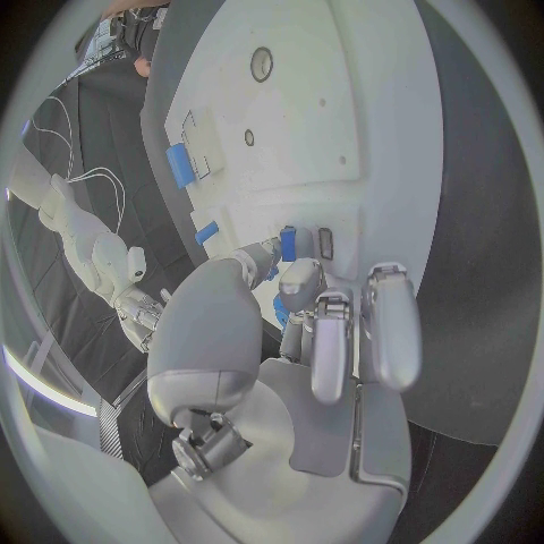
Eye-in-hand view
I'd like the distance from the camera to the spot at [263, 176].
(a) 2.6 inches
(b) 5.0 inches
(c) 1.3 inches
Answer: b
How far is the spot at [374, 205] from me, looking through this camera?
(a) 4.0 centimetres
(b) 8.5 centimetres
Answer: b
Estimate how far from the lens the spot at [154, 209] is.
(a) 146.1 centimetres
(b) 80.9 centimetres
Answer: b
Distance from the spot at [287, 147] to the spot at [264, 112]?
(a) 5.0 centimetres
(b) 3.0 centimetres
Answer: b
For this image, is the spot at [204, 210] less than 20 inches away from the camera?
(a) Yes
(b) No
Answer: a
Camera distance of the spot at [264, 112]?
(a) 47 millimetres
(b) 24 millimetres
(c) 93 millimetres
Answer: c
